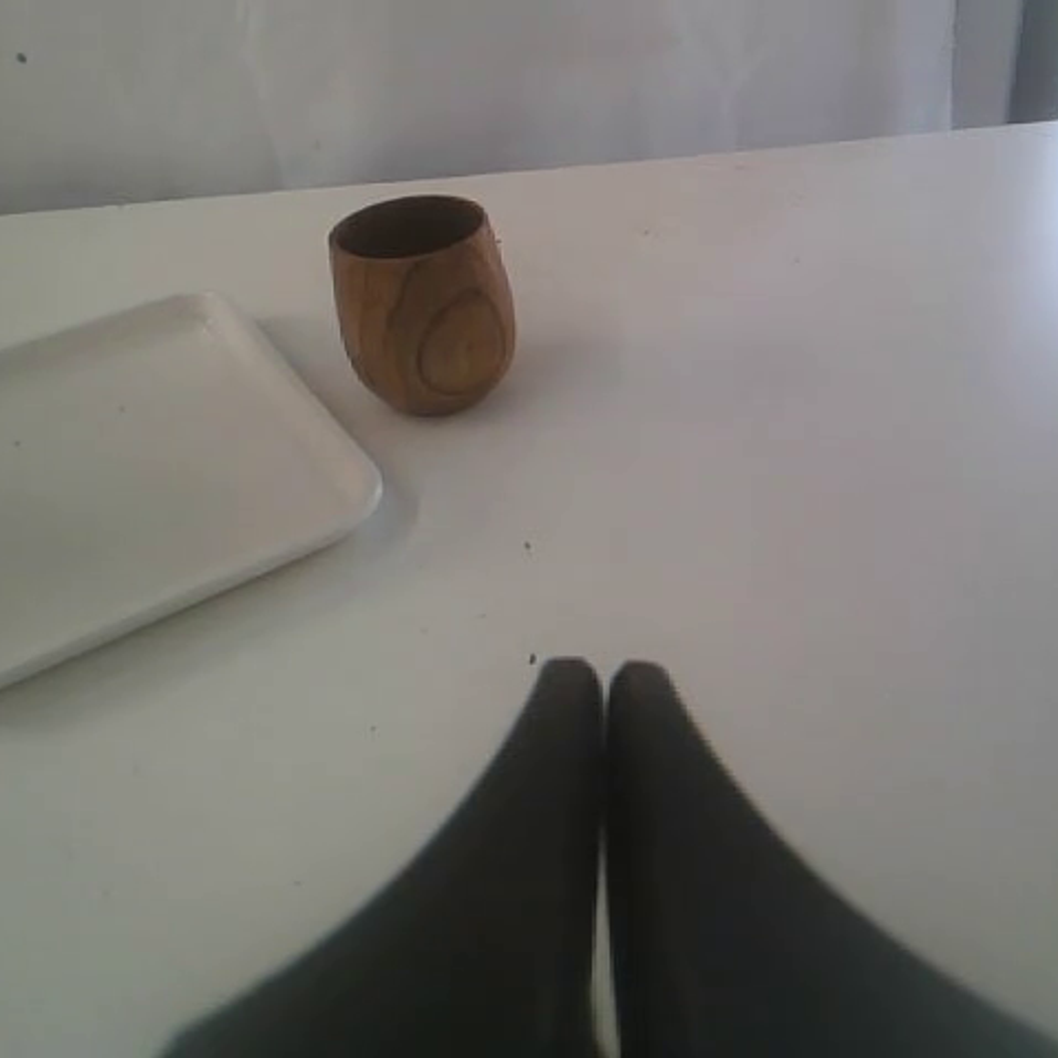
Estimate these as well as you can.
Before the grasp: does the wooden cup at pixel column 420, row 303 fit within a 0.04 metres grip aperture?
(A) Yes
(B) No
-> (B) No
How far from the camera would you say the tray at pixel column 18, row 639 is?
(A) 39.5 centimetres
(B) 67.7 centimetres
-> (A) 39.5 centimetres
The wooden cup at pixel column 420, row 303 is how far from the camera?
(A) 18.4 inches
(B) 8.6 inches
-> (A) 18.4 inches
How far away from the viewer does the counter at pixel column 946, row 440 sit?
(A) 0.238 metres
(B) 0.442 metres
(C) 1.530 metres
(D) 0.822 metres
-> (B) 0.442 metres
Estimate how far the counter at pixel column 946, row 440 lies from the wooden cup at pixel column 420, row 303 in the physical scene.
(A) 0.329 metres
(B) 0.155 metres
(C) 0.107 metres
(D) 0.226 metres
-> (D) 0.226 metres
